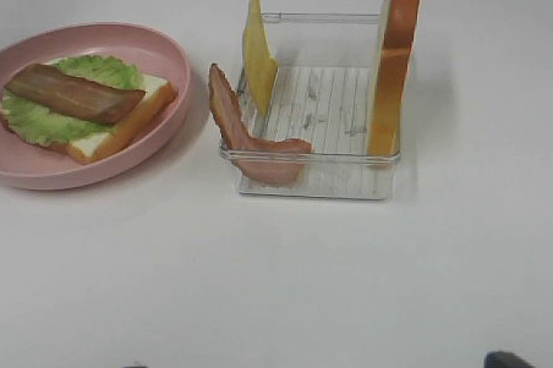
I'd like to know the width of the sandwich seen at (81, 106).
12.5 cm

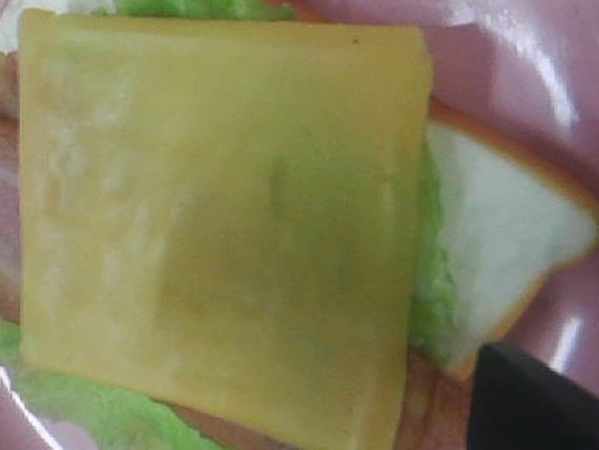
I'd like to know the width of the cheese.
8.0 cm

